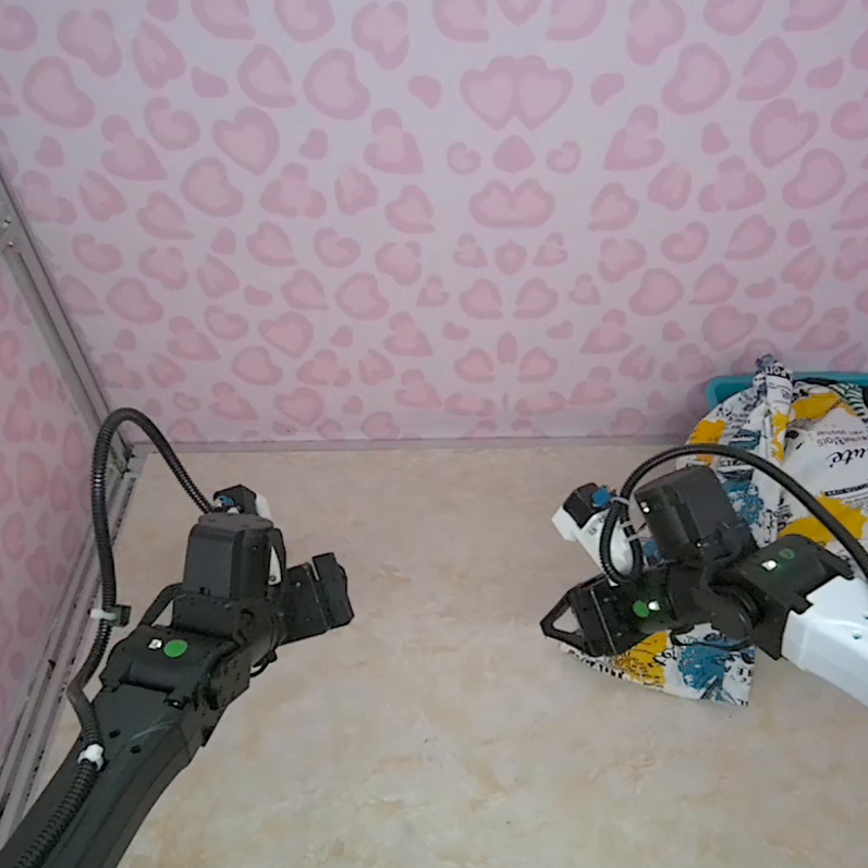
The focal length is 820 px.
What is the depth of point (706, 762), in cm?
91.8
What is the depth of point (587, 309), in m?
1.092
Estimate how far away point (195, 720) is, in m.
0.530
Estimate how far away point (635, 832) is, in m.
0.865
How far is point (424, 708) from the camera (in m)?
0.959
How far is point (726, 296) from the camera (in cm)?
107.9
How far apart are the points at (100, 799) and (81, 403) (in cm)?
84.2
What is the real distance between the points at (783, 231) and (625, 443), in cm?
37.2
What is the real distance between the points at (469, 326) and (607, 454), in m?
0.289
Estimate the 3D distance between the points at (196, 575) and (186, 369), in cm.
65.4
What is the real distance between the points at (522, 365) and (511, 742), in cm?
52.8
